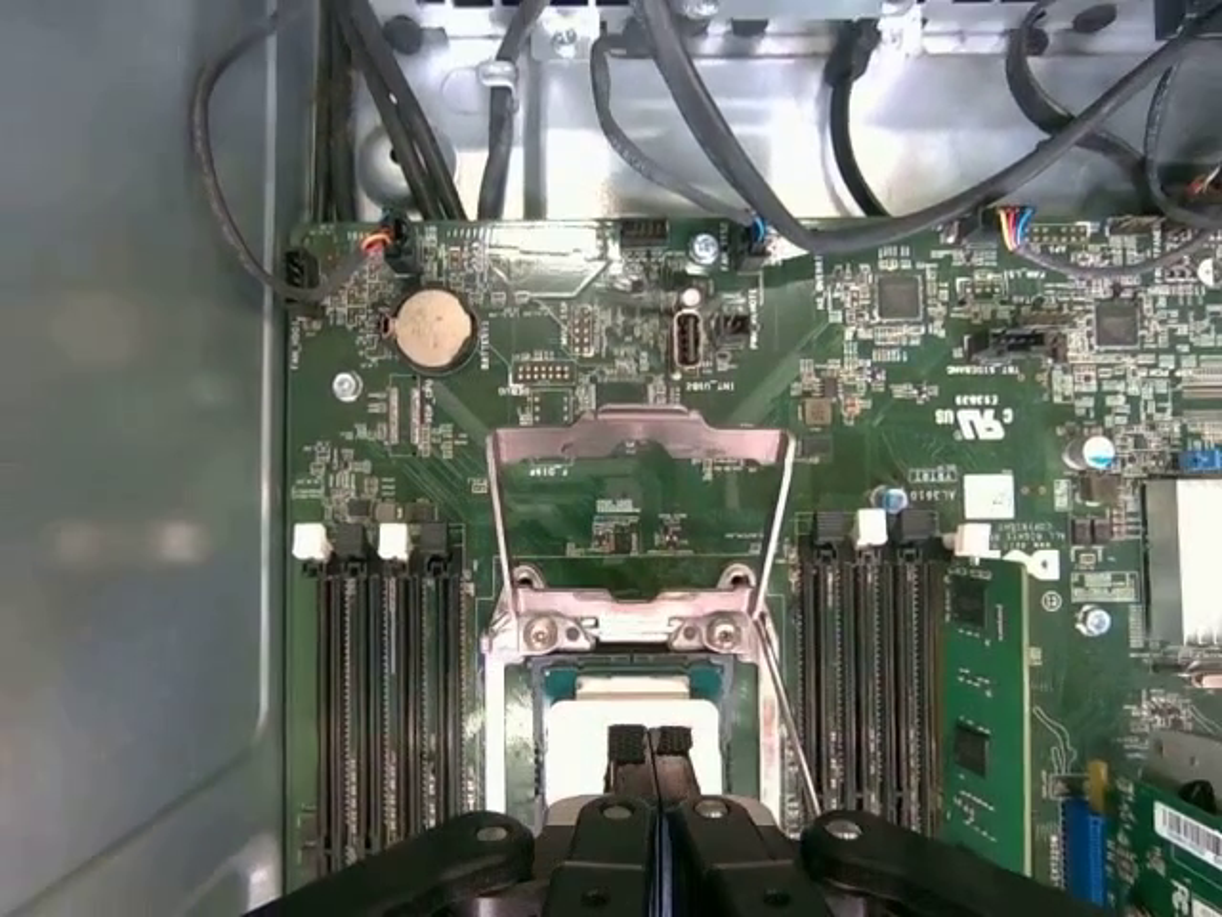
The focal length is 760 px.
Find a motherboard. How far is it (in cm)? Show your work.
Position in the image: (867, 520)
Edges: (291, 547), (1208, 576)
Apparent span = √((1208 − 291)² + (576 − 547)²) = 917 px
Real span ≈ 22.4 cm
Distance from the camera = focal length × real span ÷ apparent span = 760 × 22.4 ÷ 917 = 18.6 cm
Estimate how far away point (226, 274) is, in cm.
17.4
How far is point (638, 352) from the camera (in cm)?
19.9
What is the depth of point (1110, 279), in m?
0.20
